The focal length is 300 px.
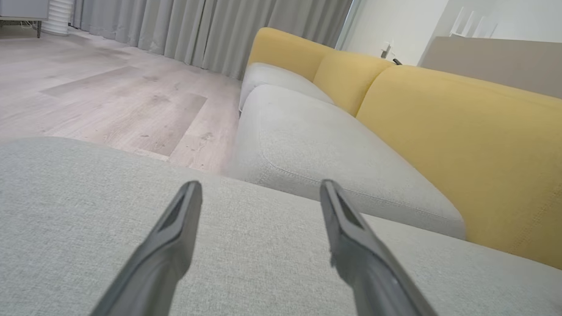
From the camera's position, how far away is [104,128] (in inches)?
48.51

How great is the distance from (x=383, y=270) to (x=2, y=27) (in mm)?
3253

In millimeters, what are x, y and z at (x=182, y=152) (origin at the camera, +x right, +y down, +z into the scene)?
(-433, -23, 1285)

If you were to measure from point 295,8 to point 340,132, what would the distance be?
284.7 centimetres

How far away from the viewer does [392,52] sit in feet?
7.156

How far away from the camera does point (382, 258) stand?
0.239 ft

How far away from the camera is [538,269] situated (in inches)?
20.56

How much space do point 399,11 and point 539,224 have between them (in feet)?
6.632

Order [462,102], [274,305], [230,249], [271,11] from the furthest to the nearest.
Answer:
[271,11] → [462,102] → [230,249] → [274,305]

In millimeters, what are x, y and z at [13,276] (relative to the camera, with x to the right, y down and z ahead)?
(-181, 80, 181)

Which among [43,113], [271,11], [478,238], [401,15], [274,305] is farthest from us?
[271,11]

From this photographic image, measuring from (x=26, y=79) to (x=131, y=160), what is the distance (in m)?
1.563

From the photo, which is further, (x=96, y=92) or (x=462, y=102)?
(x=96, y=92)

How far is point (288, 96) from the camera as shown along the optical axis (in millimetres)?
1347

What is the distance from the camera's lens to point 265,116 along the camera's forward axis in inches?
38.02

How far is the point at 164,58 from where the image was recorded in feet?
10.355

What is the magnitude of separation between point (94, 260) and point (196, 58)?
3.537 metres

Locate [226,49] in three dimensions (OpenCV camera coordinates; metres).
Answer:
(-0.629, -1.250, 3.425)

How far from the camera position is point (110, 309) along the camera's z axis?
0.187ft

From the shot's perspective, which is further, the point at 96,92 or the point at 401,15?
the point at 401,15

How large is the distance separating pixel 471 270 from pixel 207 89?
2449mm

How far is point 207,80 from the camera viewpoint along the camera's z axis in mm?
2902

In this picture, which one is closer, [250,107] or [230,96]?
[250,107]
